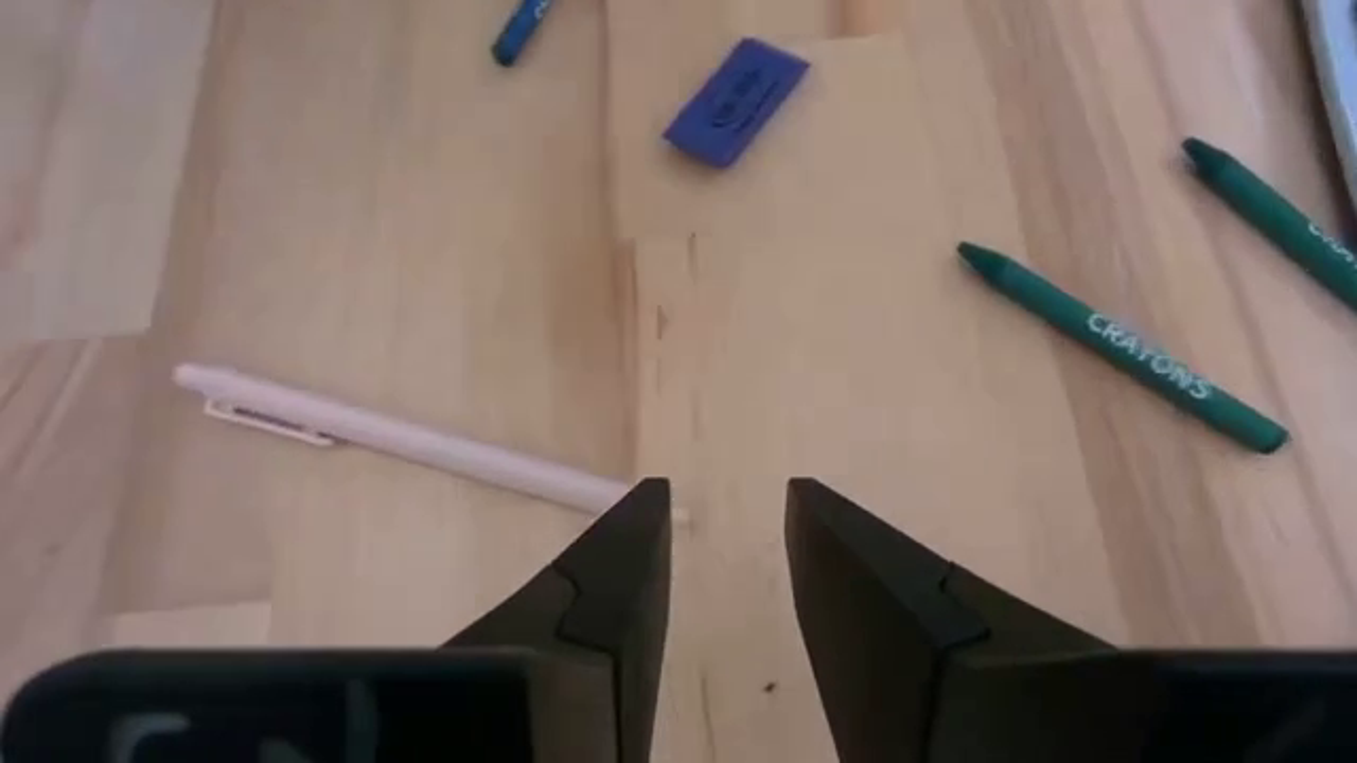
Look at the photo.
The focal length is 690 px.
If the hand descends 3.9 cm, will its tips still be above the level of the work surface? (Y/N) Y
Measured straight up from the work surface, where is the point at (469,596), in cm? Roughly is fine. 0 cm
